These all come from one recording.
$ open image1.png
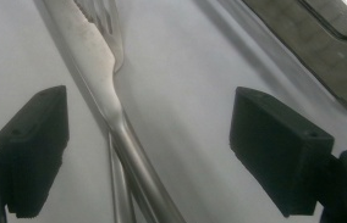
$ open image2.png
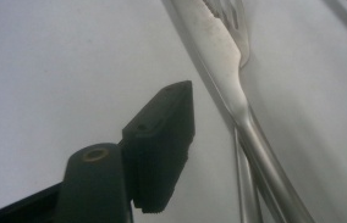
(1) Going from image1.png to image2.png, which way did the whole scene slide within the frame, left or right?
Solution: right
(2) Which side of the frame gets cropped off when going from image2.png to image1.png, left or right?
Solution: left
